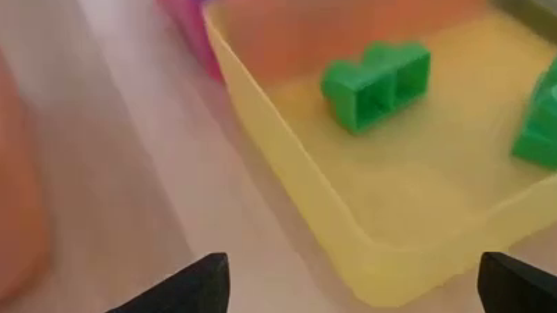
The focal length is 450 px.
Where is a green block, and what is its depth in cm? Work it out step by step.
Pixel: (371, 88)
Opposite edges: (332, 105), (429, 53)
Apparent size = √((429 − 332)² + (105 − 53)²) = 110 px
Real size ≈ 6.6 cm
Depth = focal length × real size / apparent size = 450 × 6.6 / 110 = 27.0 cm
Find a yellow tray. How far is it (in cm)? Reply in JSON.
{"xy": [414, 195], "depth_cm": 24.6}
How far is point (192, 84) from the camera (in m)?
0.308
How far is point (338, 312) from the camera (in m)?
0.205
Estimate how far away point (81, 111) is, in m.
0.290
